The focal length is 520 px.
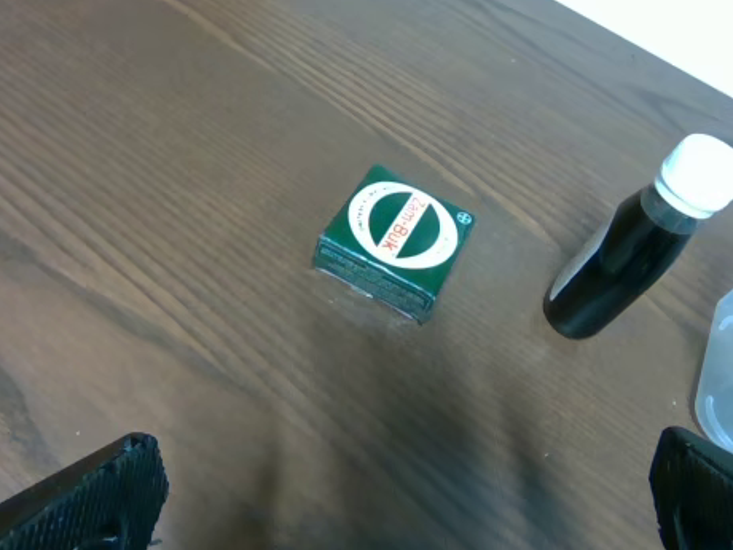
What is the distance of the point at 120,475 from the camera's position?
0.084 meters

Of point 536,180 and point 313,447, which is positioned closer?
point 313,447

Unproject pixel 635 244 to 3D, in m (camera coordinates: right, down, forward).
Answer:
(0.119, -0.013, 0.222)

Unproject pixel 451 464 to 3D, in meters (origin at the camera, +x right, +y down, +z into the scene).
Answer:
(0.036, 0.080, 0.217)

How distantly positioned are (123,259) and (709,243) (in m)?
0.369

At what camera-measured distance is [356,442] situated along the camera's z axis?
214 mm

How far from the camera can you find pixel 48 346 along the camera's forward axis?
0.212 m

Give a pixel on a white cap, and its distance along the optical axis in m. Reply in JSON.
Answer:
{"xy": [705, 174], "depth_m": 0.195}

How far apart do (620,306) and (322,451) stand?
0.518 ft

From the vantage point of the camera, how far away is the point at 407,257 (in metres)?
0.245

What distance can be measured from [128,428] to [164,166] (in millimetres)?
142

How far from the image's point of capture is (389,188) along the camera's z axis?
269 millimetres

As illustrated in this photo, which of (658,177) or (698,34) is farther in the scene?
(698,34)

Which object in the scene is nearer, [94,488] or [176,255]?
[94,488]

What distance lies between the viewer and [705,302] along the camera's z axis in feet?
1.022

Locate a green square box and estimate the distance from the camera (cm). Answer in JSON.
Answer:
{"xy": [392, 241], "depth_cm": 24.9}

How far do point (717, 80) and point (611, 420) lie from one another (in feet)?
1.456

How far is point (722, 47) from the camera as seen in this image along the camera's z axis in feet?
1.594

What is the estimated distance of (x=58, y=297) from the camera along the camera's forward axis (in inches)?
8.87
